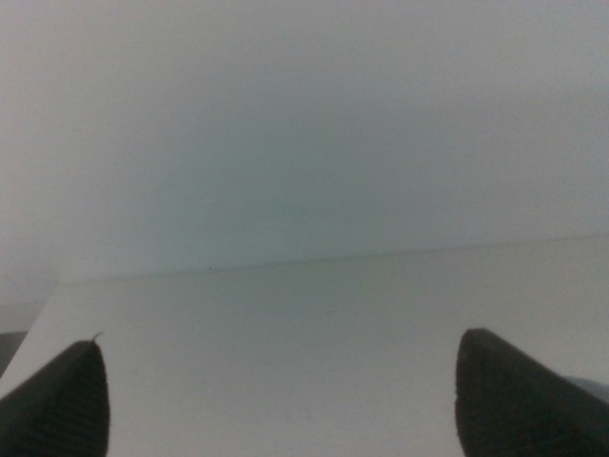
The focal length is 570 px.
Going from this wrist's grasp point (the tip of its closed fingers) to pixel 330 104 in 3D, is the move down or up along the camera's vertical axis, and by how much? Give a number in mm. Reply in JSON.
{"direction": "up", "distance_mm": 158}

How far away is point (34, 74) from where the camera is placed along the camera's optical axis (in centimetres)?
55.5

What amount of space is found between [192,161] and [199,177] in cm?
1.9

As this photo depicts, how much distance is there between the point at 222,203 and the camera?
0.63 m

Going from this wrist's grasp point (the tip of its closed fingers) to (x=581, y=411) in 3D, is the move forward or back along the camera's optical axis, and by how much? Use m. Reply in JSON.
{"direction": "back", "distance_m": 0.033}

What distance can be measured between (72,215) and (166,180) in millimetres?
111

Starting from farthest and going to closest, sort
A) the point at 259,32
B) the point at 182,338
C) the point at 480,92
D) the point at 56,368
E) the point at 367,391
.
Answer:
the point at 480,92 > the point at 259,32 > the point at 182,338 > the point at 367,391 > the point at 56,368

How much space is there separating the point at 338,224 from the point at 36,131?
33.6 centimetres

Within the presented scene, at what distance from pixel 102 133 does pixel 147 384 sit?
0.27 meters

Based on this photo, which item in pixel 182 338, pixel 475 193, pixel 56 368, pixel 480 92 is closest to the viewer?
pixel 56 368

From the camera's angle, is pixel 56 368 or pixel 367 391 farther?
pixel 367 391

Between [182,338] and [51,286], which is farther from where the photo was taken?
[51,286]

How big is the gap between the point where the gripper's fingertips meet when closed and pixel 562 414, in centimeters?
5.3

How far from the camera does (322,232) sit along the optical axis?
658 millimetres

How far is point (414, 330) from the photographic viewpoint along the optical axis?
1.712 feet

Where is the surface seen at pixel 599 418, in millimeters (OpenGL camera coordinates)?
(41, -27, -84)

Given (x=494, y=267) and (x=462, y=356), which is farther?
(x=494, y=267)

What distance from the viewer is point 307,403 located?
0.43 metres

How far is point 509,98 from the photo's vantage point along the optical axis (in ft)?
2.03

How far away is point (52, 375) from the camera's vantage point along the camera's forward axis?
0.317ft

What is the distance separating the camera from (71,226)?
2.040 ft

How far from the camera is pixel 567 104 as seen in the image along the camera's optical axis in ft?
2.06

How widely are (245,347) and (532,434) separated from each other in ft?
1.43

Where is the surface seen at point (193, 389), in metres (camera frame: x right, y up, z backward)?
(-0.089, -0.129, -0.457)

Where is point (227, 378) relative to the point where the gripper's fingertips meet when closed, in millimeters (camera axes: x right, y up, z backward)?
(-60, -94, -349)

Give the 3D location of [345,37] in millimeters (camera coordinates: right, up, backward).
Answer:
(41, 190, -576)

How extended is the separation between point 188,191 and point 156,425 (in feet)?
0.91
